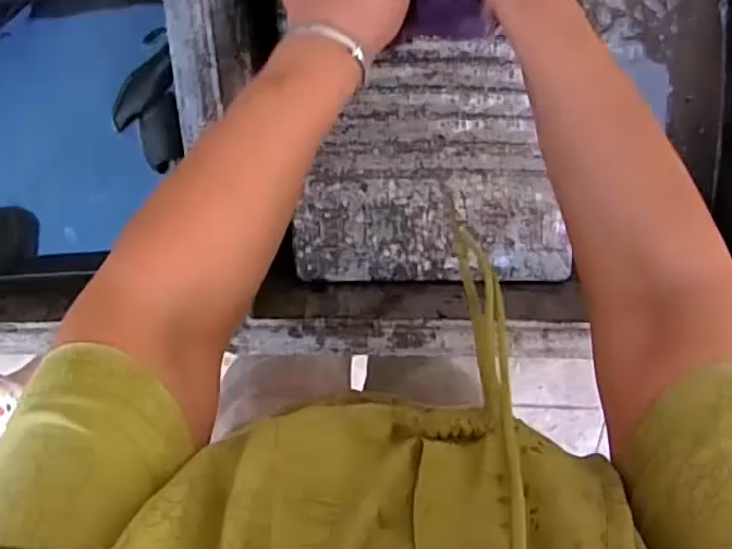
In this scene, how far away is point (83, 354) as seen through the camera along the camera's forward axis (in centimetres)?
25.7

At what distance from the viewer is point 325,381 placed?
28.53 inches

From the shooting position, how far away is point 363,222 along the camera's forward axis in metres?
0.513

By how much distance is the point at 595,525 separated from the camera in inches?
9.27

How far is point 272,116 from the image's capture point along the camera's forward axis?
13.43 inches

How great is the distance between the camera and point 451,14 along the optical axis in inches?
15.88

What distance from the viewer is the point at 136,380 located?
25.5cm

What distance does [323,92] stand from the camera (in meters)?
0.364
